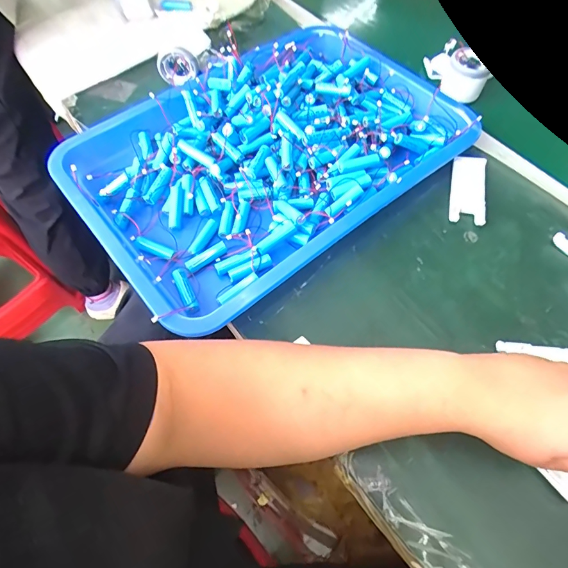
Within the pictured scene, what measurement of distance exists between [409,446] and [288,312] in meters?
0.170

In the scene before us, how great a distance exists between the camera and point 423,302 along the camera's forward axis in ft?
1.405

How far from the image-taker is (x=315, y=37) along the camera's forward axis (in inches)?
23.04

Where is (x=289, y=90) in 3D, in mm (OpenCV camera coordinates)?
(7, -247, 511)

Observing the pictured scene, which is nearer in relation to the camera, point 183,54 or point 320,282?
point 320,282

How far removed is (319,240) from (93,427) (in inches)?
10.47

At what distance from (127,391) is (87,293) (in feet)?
3.115

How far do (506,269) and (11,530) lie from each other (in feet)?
1.558

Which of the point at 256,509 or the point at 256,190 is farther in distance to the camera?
the point at 256,509

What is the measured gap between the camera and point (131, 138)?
1.666 feet

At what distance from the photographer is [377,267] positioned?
0.451m

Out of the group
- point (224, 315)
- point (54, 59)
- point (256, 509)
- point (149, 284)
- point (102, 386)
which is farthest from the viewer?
point (256, 509)

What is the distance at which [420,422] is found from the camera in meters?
0.308

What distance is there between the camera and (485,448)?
361 millimetres

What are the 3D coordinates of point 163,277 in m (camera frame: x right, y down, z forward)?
(-0.129, -0.007, 0.427)

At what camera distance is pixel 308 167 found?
48.0cm

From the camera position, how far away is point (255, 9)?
64.9 centimetres

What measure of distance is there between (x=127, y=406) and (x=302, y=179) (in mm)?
319

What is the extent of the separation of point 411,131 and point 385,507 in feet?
1.413

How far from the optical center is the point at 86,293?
3.706ft

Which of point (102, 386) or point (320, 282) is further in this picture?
point (320, 282)

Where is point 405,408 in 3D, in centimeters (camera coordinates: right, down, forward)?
(9.3, 9.5, 30.5)

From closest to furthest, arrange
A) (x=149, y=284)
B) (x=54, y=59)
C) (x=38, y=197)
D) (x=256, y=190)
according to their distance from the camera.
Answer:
(x=149, y=284) < (x=256, y=190) < (x=54, y=59) < (x=38, y=197)
